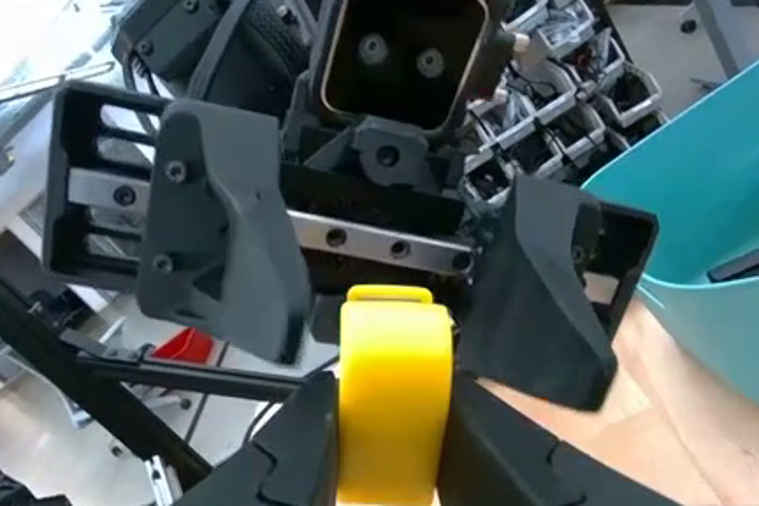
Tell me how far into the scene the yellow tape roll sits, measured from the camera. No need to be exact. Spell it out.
Nine centimetres.
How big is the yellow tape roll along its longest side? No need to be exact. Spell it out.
Four centimetres.
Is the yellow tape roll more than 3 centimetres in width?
No.
